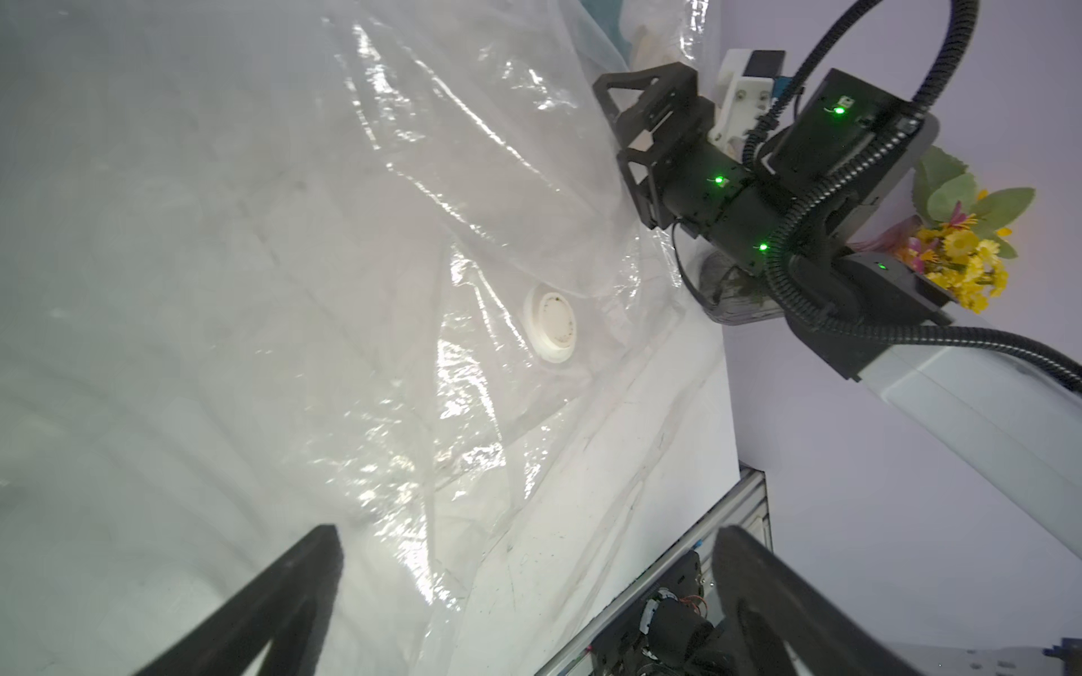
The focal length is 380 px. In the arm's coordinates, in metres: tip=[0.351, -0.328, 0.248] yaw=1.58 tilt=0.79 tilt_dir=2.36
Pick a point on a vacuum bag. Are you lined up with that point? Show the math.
Vacuum bag: pixel (264, 235)
Going straight down, the gripper lands at: (354, 421)
Offset right in the picture ≈ -0.058 m
Offset up in the picture ≈ 0.120 m
Picture right, in the arm's axes = (cos(yaw), sin(yaw)) = (cos(1.58), sin(1.58)) = (-0.009, 1.000)
Picture up, in the arm's axes = (-sin(yaw), cos(yaw)) = (-1.000, -0.009)
Move = offset right · picture right + offset up · picture up = -0.058 · (-0.009, 1.000) + 0.120 · (-1.000, -0.009) = (-0.119, -0.059) m
New position = tip + move = (0.351, -0.328) + (-0.119, -0.059) = (0.232, -0.387) m
Length of the move = √((-0.119)² + (-0.059)²) = 0.133 m
Lined up (within 0.02 m)? 0.133 ≥ 0.02, so no
